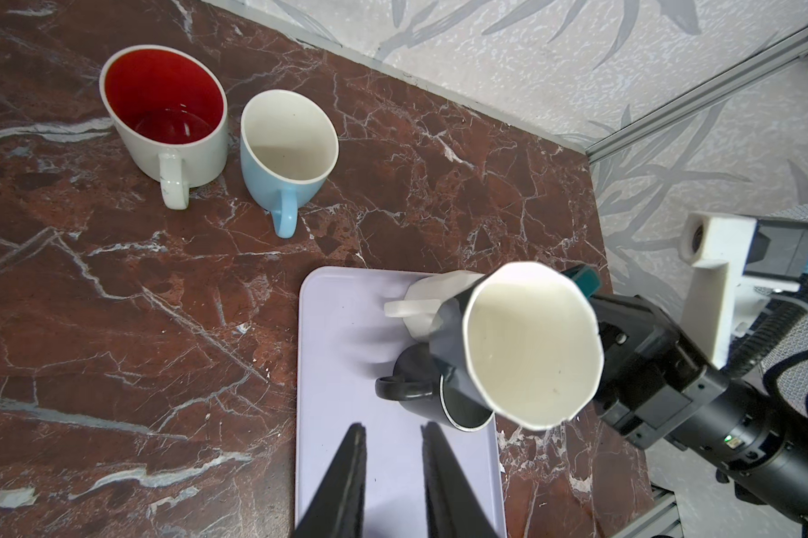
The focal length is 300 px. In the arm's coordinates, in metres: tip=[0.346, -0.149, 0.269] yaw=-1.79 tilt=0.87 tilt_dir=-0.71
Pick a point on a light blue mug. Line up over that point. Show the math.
Light blue mug: at (290, 148)
Where the gripper would land: (268, 386)
Gap right in the image ~ -0.009 m (measured parallel to the ground, though from here the point appears right of the landing spot)
Gap up in the image ~ 0.226 m
Image right, in the arm's axes = (cos(yaw), sin(yaw)) = (cos(-1.79), sin(-1.79)) = (-0.217, -0.976)
Image up, in the arm's axes = (-sin(yaw), cos(yaw)) = (0.976, -0.217)
Move = gap right * image right + gap up * image up = -0.009 * (-0.217, -0.976) + 0.226 * (0.976, -0.217) = (0.223, -0.040) m
New position = tip + move = (0.346, -0.149) + (0.223, -0.040) = (0.569, -0.189) m
Distance to move = sqrt(0.223**2 + (-0.040)**2) = 0.227 m
Already lined up (within 0.02 m)? 0.227 >= 0.02, so no
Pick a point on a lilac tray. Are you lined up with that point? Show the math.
Lilac tray: at (353, 342)
Where the gripper would land: (268, 386)
Gap right in the image ~ 0.088 m
Gap up in the image ~ 0.042 m
Image right, in the arm's axes = (cos(yaw), sin(yaw)) = (cos(-1.79), sin(-1.79)) = (-0.217, -0.976)
Image up, in the arm's axes = (-sin(yaw), cos(yaw)) = (0.976, -0.217)
Move = gap right * image right + gap up * image up = 0.088 * (-0.217, -0.976) + 0.042 * (0.976, -0.217) = (0.022, -0.095) m
New position = tip + move = (0.346, -0.149) + (0.022, -0.095) = (0.368, -0.244) m
Distance to move = sqrt(0.022**2 + (-0.095)**2) = 0.098 m
Lined up (within 0.02 m)? 0.098 >= 0.02, so no
